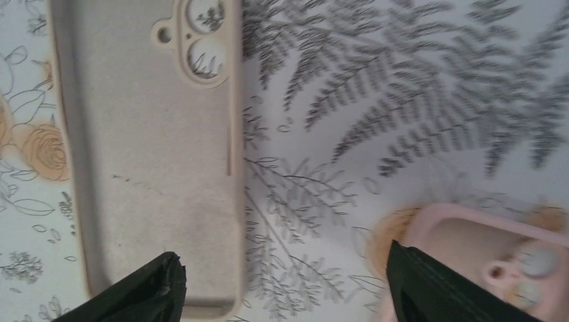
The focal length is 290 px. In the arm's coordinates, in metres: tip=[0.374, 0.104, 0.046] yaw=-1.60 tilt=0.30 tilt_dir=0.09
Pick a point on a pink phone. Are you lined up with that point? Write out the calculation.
Pink phone: at (483, 255)
Where the gripper would land: (295, 224)
Error right in the image ≈ 0.084 m
Error up in the image ≈ -0.014 m
Image right, in the arm's axes = (cos(yaw), sin(yaw)) = (cos(-1.60), sin(-1.60)) = (-0.029, -1.000)
Image up, in the arm's axes = (-sin(yaw), cos(yaw)) = (1.000, -0.029)
Move = error right · image right + error up · image up = 0.084 · (-0.029, -1.000) + (-0.014) · (1.000, -0.029) = (-0.016, -0.084) m
Goal = tip + move = (0.374, 0.104) + (-0.016, -0.084) = (0.358, 0.020) m
Distance to move = √((-0.016)² + (-0.084)²) = 0.086 m
Lined up (within 0.02 m)? 0.086 ≥ 0.02, so no
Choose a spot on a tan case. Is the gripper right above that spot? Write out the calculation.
Tan case: at (144, 168)
Where the gripper would land: (295, 224)
Error right in the image ≈ -0.069 m
Error up in the image ≈ 0.027 m
Image right, in the arm's axes = (cos(yaw), sin(yaw)) = (cos(-1.60), sin(-1.60)) = (-0.029, -1.000)
Image up, in the arm's axes = (-sin(yaw), cos(yaw)) = (1.000, -0.029)
Move = error right · image right + error up · image up = -0.069 · (-0.029, -1.000) + 0.027 · (1.000, -0.029) = (0.029, 0.068) m
Goal = tip + move = (0.374, 0.104) + (0.029, 0.068) = (0.403, 0.172) m
Distance to move = √(0.029² + 0.068²) = 0.074 m
Lined up (within 0.02 m)? 0.074 ≥ 0.02, so no
